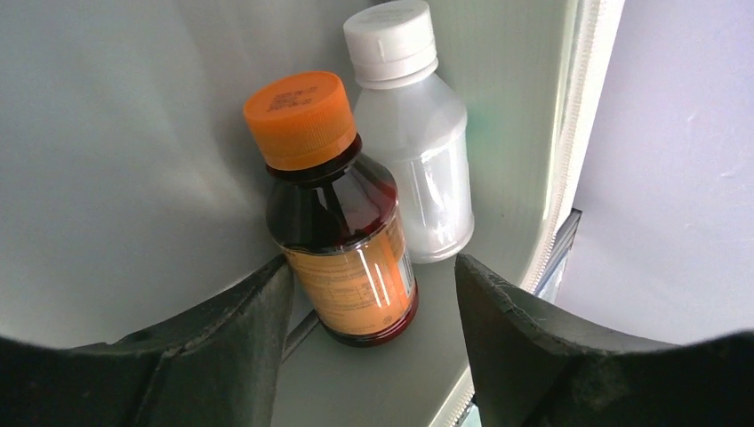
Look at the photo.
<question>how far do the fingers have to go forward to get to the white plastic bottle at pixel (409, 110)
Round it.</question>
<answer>3 centimetres.</answer>
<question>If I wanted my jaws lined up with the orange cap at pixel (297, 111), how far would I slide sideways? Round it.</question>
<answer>Left: 2 centimetres.</answer>
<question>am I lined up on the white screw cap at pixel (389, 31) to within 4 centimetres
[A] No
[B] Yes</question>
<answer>[A] No</answer>
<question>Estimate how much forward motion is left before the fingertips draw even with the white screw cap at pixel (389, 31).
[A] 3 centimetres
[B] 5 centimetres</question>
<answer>[A] 3 centimetres</answer>
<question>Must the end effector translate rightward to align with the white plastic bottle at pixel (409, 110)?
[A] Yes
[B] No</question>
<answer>[A] Yes</answer>
